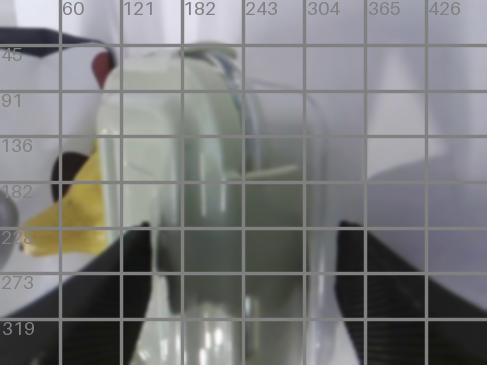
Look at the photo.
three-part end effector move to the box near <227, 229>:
left 4 mm / up 19 mm / back 18 mm
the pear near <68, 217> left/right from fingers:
left 98 mm
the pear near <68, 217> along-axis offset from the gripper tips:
88 mm
